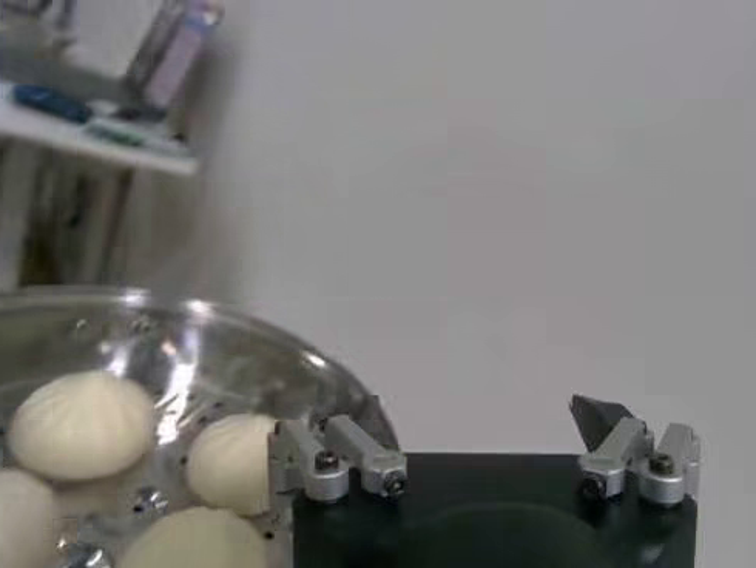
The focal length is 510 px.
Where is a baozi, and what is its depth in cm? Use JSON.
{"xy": [82, 425], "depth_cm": 31.4}
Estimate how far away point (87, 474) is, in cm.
31.1
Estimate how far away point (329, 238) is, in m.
0.766
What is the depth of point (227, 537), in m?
0.286
